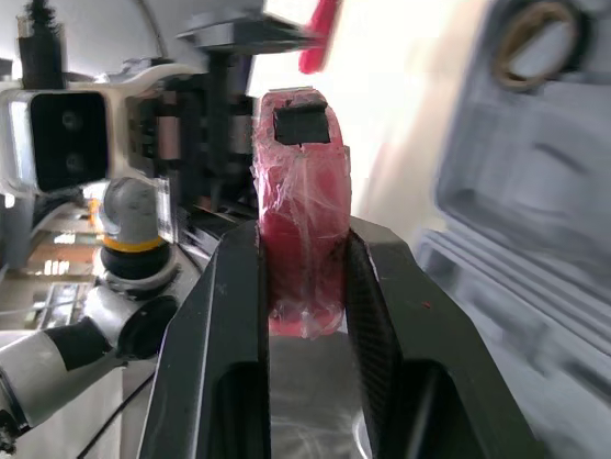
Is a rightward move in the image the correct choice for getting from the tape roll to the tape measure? No
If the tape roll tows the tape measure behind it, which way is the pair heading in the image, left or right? Right
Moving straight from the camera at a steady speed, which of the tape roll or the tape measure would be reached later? The tape roll
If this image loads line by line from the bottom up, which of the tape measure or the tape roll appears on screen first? The tape measure
